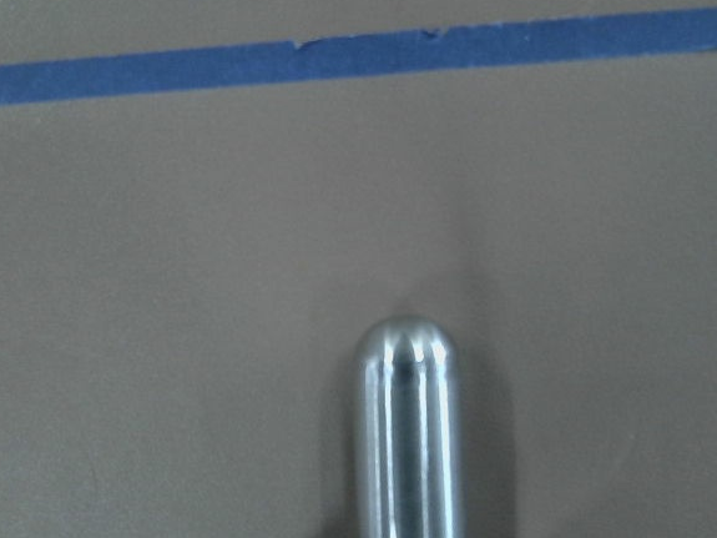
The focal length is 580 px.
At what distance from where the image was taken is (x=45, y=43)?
0.485ft

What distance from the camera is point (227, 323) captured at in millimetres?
149

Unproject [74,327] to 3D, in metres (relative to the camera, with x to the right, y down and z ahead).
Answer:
(-0.074, 0.015, 0.152)

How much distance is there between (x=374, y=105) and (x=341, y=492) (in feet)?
0.322

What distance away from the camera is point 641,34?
13.7 cm

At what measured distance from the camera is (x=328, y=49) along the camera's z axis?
142mm

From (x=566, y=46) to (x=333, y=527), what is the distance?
133mm

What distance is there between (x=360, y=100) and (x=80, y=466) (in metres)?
0.120

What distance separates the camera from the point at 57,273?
0.151m

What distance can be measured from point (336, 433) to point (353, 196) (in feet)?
0.199

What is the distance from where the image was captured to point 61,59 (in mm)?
148

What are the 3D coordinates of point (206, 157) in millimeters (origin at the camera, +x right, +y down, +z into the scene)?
(-38, -28, 146)

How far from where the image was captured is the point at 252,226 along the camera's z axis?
14.7 centimetres

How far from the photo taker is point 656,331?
0.140 metres

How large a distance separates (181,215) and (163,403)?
4.9 centimetres

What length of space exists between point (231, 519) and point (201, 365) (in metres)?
0.042

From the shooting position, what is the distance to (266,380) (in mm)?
149

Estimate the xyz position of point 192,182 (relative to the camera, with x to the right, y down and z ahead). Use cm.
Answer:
(-4.2, -2.2, 14.7)
